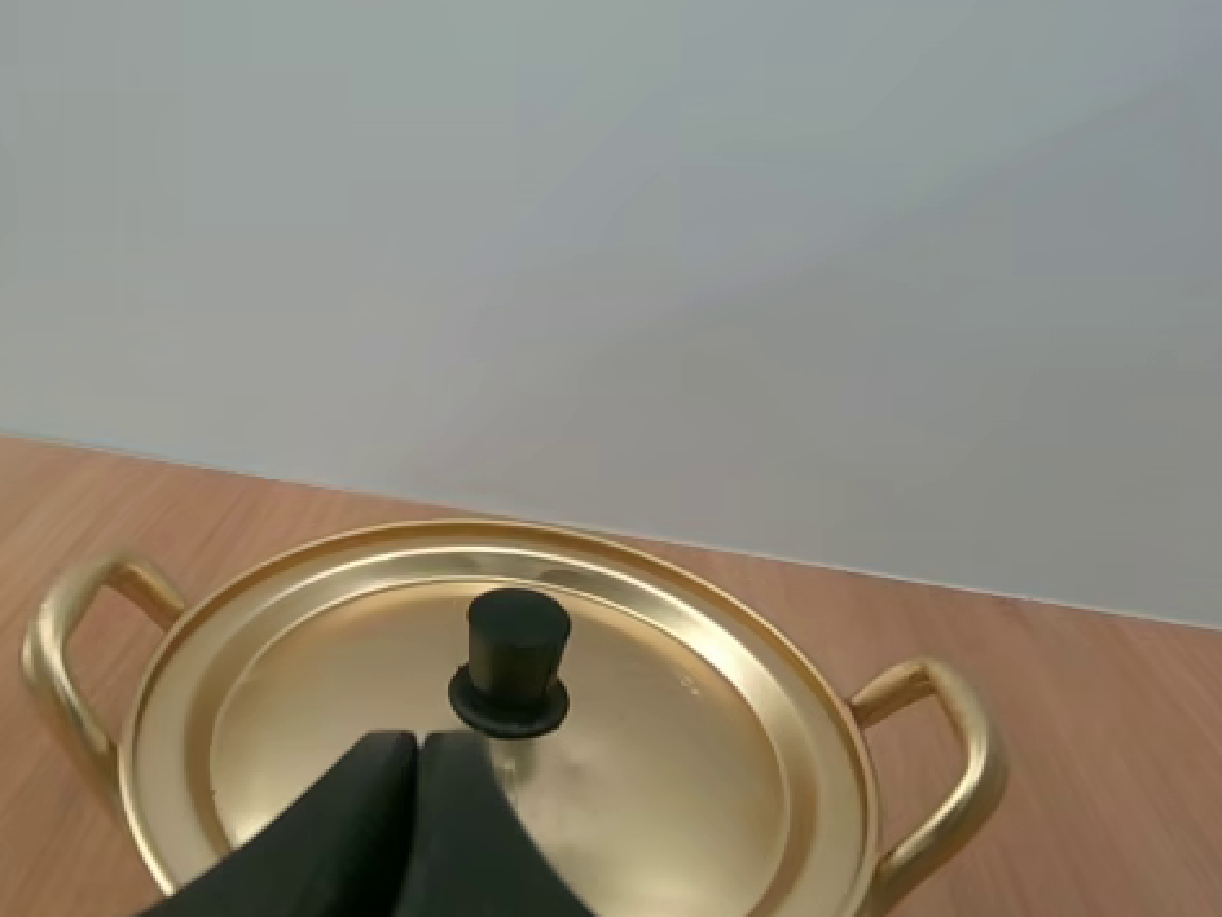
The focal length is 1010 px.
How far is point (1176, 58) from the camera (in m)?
0.335
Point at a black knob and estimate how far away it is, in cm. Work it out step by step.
Location: (506, 690)
Opposite edges: (507, 737), (512, 589)
Span in pixels = sqrt((512 - 507)**2 + (737 - 589)**2) = 148 px
Real span ~ 3.3 cm
Depth = focal length * real span / span in pixels = 1010 * 3.3 / 148 = 22.5 cm
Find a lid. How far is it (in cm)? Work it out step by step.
Location: (684, 768)
Opposite edges: (154, 666), (873, 816)
Span in pixels = sqrt((873 - 154)**2 + (816 - 666)**2) = 734 px
Real span ~ 16.4 cm
Depth = focal length * real span / span in pixels = 1010 * 16.4 / 734 = 22.6 cm
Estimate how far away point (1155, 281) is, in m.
0.373
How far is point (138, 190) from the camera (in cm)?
38.8
